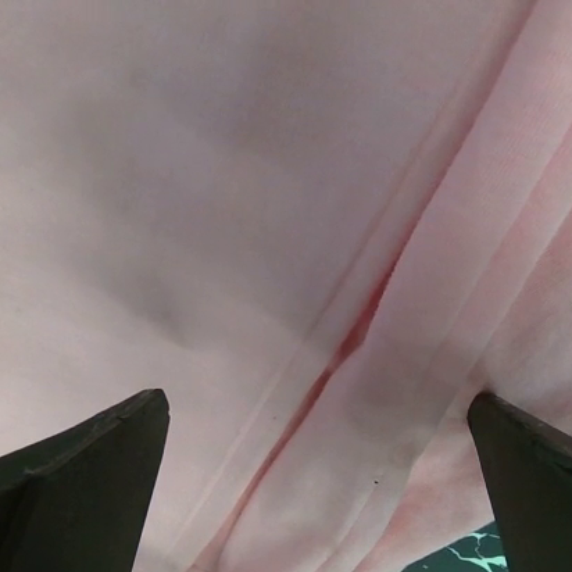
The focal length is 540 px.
Question: By how much should the gripper move forward to bring its tips level with the pink cloth near x=317, y=218? Answer in cm.
Answer: 2.1

Question: Would the tool's pointing direction hit within 2 centimeters of the pink cloth near x=317, y=218?
Answer: Nope.

